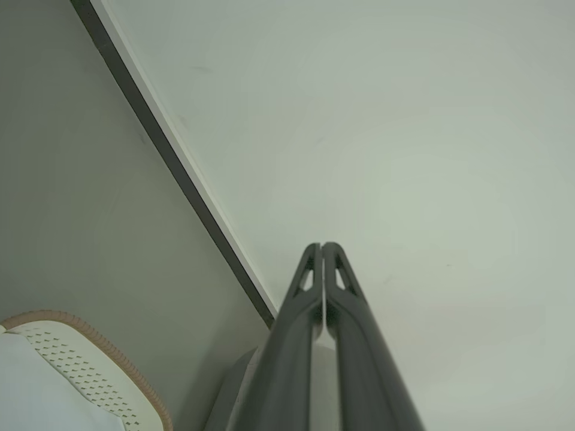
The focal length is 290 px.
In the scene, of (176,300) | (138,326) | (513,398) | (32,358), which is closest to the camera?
(32,358)

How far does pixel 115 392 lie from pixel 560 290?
39.59 inches

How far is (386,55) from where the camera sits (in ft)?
1.723

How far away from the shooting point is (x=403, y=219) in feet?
2.264

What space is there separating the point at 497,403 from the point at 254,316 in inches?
39.28

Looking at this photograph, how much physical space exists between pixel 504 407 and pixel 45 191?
1.544 m

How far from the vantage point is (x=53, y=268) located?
472 millimetres

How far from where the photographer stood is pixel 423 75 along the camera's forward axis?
52.6cm

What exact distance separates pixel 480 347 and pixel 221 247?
0.876 m

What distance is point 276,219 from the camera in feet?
2.524

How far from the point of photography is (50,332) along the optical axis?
13.86 inches

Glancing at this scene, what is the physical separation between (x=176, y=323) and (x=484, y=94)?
0.791 meters

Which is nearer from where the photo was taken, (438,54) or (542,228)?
(438,54)

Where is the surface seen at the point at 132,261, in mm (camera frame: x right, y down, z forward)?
(-307, 91, 605)

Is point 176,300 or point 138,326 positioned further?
point 176,300

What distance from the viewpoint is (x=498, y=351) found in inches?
33.61

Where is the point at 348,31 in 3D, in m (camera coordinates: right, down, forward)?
(0.109, -0.329, 0.520)

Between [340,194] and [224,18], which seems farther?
[340,194]

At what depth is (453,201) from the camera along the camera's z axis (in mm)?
637

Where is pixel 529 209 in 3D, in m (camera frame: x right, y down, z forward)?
(0.546, -0.016, 0.604)

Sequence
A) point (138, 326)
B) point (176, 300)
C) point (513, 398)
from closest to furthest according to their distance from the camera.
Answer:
point (138, 326), point (176, 300), point (513, 398)

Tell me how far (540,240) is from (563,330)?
36.9 cm

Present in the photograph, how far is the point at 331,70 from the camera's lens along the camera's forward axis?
560 mm
